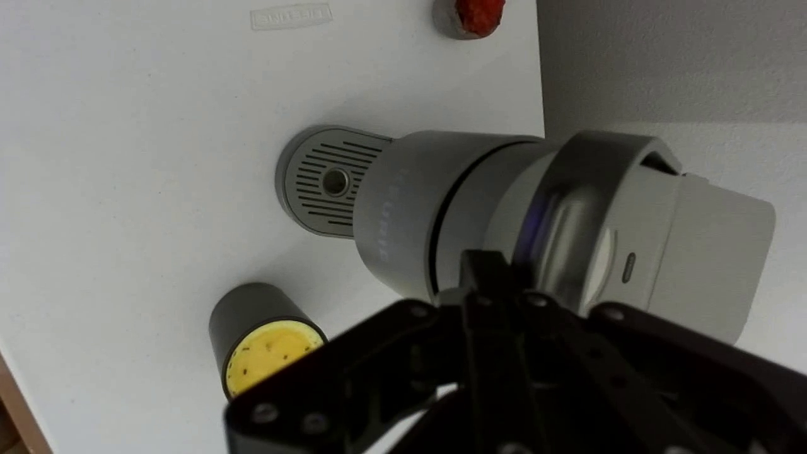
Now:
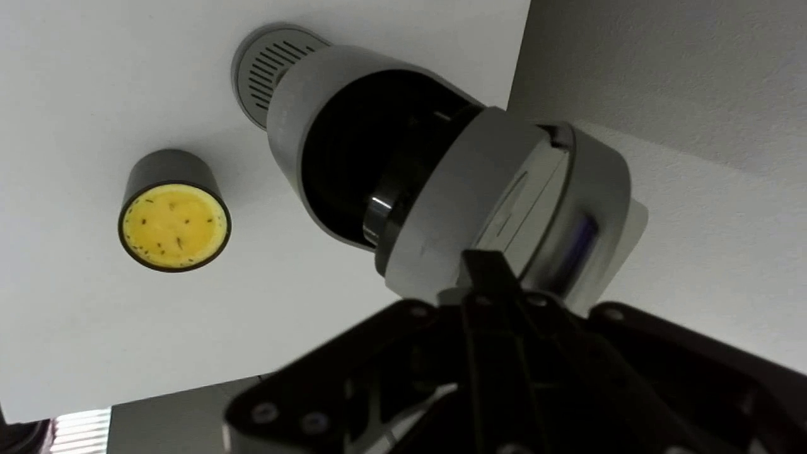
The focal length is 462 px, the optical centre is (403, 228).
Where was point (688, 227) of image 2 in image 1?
[770, 196]
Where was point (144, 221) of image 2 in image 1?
[245, 370]
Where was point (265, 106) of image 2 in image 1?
[327, 213]
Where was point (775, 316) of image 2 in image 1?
out of view
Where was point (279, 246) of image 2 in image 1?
hidden
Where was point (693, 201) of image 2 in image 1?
[766, 169]
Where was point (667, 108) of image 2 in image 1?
[704, 86]
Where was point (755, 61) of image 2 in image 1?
[785, 14]
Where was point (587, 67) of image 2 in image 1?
[602, 72]
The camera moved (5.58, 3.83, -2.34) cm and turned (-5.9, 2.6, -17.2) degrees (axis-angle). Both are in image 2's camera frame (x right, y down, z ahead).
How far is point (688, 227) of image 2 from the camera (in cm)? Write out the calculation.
In image 1: (770, 196)
Lens distortion: small
Corrected for the turn = (770, 196) rotated by (5.9, -2.6, 17.2) degrees = (738, 254)
Parallax in x = 738 - 688 = 50 px
Pixels from centre = 738 - 403 = 335 px
Depth = (focal length × move right - pixels from centre × move ahead) / parallax = (462 × 5.58 - 335 × (-2.34)) / 50 = (2577.96 - (-783.9)) / 50 = 3361.86 / 50 = 67.2 cm
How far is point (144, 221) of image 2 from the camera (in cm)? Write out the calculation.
In image 1: (245, 370)
Lens distortion: small
Corrected for the turn = (245, 370) rotated by (5.9, -2.6, 17.2) degrees = (197, 267)
Parallax in x = 197 - 144 = 53 px
Pixels from centre = 197 - 403 = -206 px
Depth = (focal length × move right - pixels from centre × move ahead) / parallax = (462 × 5.58 - (-206) × (-2.34)) / 53 = (2577.96 - 482.04) / 53 = 2095.92 / 53 = 39.5 cm
